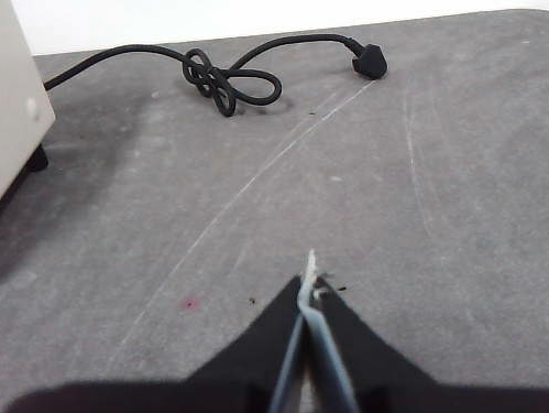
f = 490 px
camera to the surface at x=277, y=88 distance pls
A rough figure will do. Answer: about 18 in
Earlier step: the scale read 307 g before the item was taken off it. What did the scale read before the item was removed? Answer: The scale read 307 g before the item was removed.
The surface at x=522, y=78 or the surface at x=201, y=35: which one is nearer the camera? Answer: the surface at x=522, y=78
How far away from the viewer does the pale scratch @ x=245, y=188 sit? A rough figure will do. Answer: about 15 in
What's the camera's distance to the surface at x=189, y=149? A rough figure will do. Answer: about 17 in
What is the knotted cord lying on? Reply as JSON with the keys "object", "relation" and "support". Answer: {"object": "knotted cord", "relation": "on", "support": "grey surface"}
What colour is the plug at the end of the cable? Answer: Black
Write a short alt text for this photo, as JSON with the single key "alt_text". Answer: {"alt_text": "A gripper's view of a scuffed tabletop with a looped power cable and part of a pale appliance at the left edge"}
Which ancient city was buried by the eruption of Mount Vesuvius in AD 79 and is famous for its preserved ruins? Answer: Pompeii was buried by the eruption of Mount Vesuvius in AD 79.
